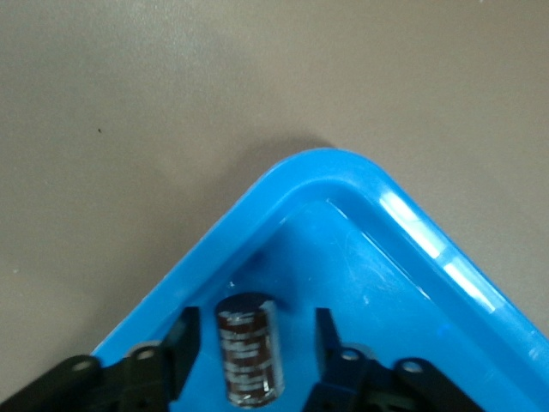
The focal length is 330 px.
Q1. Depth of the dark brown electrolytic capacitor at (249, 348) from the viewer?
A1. Approximately 6.0in.

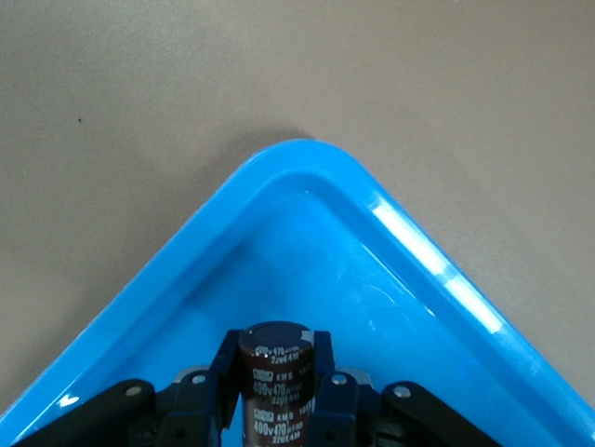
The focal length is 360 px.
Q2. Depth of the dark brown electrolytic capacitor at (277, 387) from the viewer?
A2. Approximately 5.0in.

